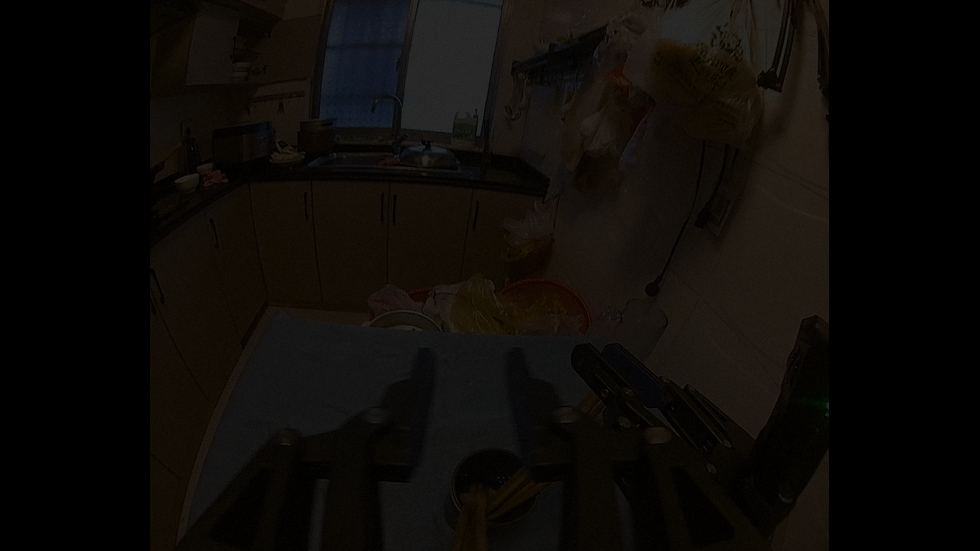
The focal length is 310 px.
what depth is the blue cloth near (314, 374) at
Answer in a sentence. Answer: That's 0.39 m.
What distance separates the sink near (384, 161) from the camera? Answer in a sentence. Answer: It's about 1.31 m away.
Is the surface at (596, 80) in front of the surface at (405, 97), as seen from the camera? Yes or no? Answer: yes
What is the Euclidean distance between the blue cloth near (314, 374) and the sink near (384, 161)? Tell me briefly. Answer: Best guess: 1.17 m.
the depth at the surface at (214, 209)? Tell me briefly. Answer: Roughly 0.82 m.
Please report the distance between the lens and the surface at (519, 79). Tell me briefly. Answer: Depth: 1.45 m.
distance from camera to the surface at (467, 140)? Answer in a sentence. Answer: I'd say 1.71 m.
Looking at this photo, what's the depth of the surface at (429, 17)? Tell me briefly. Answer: Approximately 1.34 m.
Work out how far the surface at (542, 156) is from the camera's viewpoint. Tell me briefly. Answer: Looks like 1.42 m.
